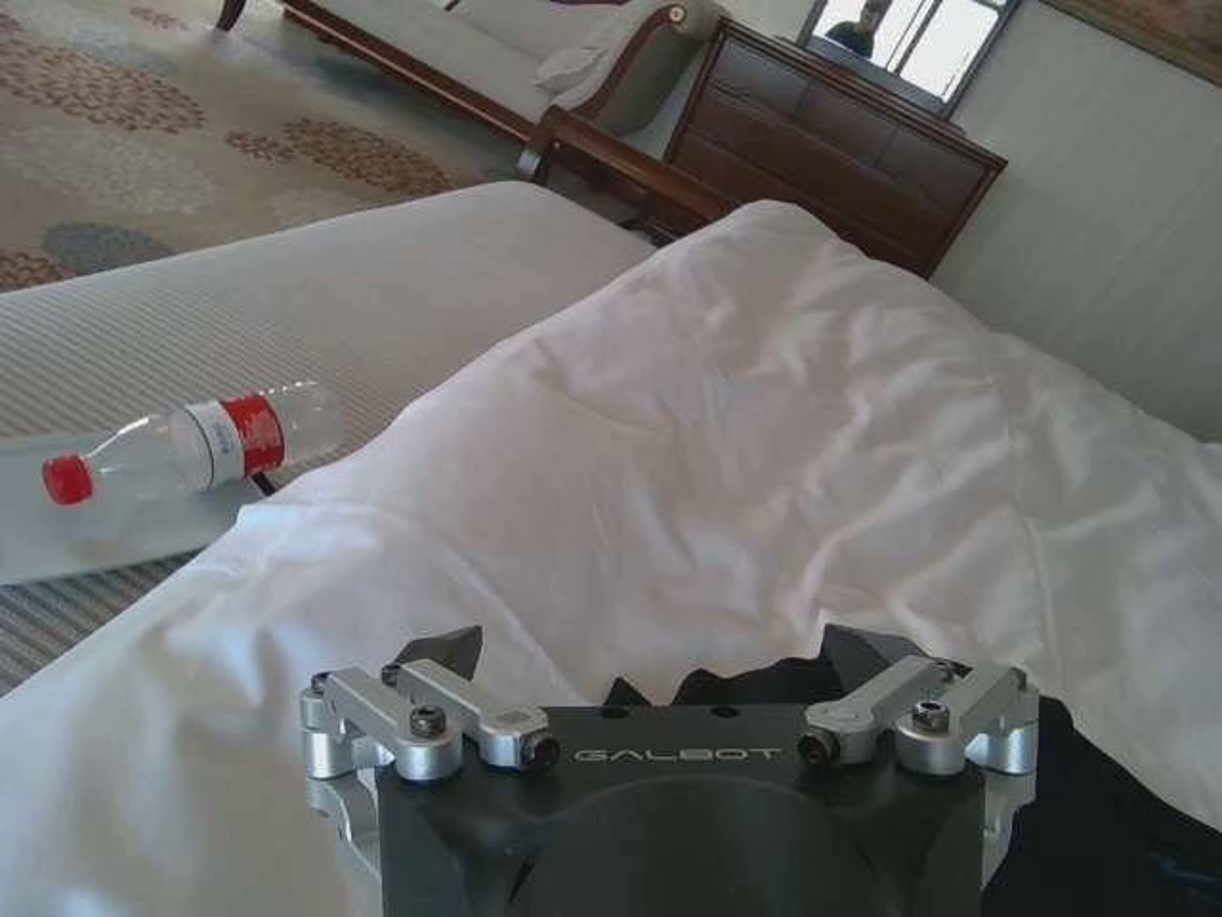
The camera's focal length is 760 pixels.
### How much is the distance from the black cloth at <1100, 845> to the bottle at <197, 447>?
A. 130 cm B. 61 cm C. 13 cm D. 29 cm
B. 61 cm

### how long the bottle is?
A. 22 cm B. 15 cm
A. 22 cm

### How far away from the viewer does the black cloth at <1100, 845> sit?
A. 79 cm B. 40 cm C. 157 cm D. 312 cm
B. 40 cm

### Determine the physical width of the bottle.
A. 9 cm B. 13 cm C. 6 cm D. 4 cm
C. 6 cm

